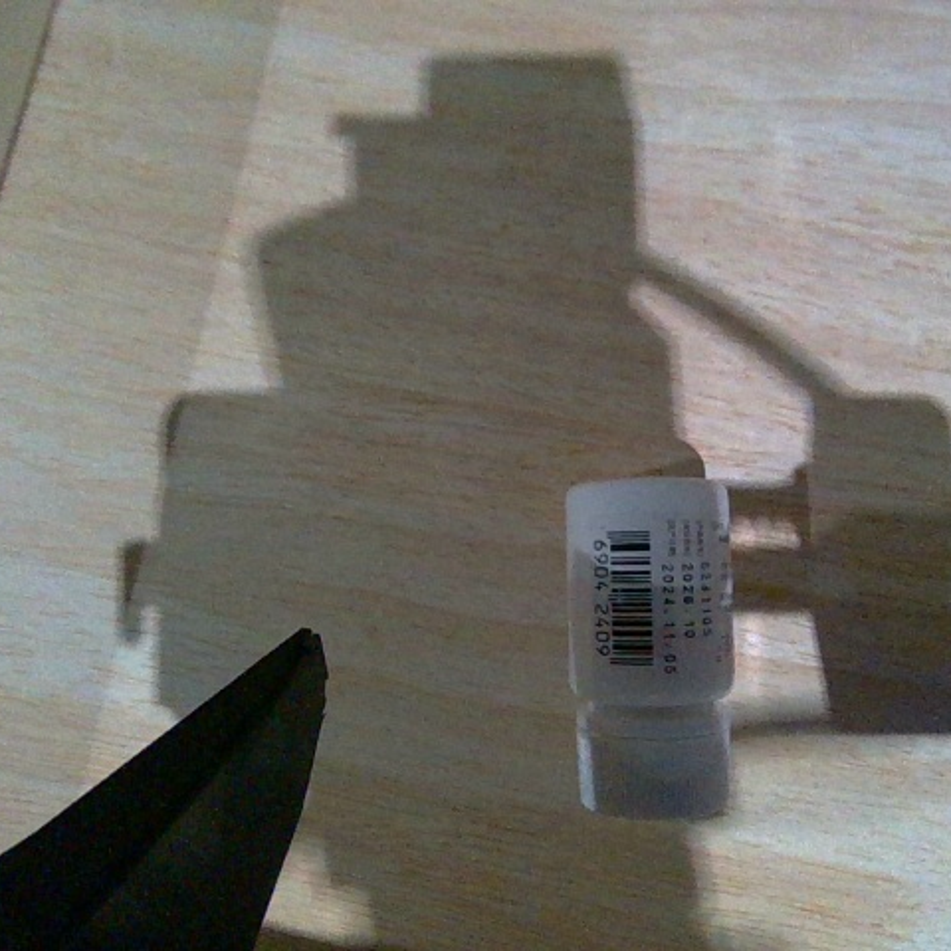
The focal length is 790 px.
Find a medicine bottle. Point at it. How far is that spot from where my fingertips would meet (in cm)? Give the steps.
Where the fingertips would meet: pixel (639, 662), depth ≈ 10.0 cm
Medicine bottle: pixel (652, 646), depth ≈ 12.9 cm
Forward = object depth − fingertip depth = 12.9 − 10.0 = 2.9 cm
Right of the fingertips ≈ 0.4 cm
Down from the fingertips ≈ 0.4 cm
Straight-line distance = √(forward² + right² + down²) = √(2.9² + 0.4² + 0.4²) = 3.0 cm
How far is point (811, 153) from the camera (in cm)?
17.0
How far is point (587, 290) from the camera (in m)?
0.17
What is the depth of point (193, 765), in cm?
7.4
